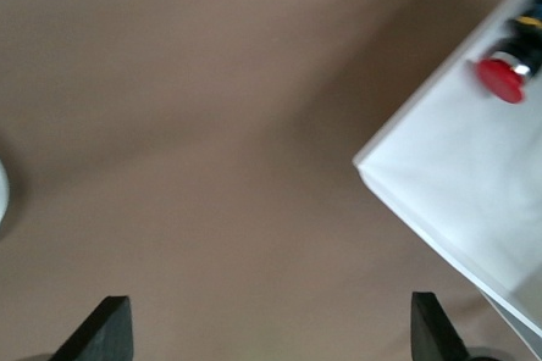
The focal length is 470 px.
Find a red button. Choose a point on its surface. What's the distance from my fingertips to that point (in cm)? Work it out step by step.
Where the fingertips would meet: at (274, 304), depth ≈ 16.4 cm
Red button: at (499, 78), depth ≈ 29.2 cm
Ahead = object depth − fingertip depth = 29.2 − 16.4 = 12.8 cm
Right of the fingertips ≈ 13.2 cm
Down from the fingertips ≈ -9.2 cm
Straight-line distance = √(ahead² + right² + down²) = √(12.8² + 13.2² + (-9.2)²) = 20.6 cm
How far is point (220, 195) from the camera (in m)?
0.472
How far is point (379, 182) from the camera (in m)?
0.324
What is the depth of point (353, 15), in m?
0.428
